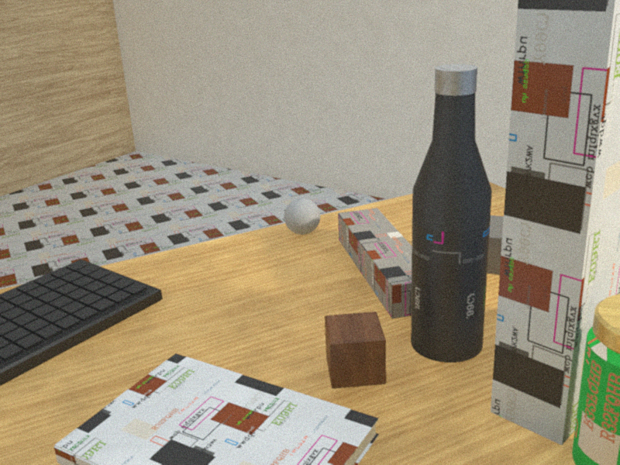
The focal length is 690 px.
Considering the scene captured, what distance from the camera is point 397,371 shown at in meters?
0.550

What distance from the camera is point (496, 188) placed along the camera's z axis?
92.6cm

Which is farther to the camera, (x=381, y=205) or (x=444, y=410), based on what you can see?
(x=381, y=205)

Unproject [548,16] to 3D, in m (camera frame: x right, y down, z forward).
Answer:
(0.131, -0.118, 0.377)

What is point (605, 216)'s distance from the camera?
16.36 inches

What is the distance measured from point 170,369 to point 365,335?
0.156 meters

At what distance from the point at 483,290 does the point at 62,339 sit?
1.177ft

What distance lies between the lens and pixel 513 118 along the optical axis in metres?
0.411

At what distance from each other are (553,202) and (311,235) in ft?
1.394

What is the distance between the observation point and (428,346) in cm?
55.9

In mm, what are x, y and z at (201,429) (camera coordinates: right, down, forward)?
(-75, 135, 473)

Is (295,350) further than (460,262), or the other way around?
(295,350)

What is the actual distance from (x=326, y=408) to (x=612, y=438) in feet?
0.609

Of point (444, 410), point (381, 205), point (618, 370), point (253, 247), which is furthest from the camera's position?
point (381, 205)

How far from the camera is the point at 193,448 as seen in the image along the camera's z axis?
0.455 m

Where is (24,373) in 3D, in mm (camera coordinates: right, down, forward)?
(-237, 118, 572)

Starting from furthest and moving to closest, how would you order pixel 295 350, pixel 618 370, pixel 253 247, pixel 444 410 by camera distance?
pixel 253 247
pixel 295 350
pixel 444 410
pixel 618 370

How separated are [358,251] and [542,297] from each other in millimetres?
292

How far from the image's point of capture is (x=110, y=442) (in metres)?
0.465

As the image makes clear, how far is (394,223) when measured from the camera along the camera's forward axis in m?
0.831

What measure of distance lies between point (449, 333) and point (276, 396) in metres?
0.148

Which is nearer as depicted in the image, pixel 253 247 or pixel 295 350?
pixel 295 350

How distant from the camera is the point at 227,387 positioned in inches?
20.33
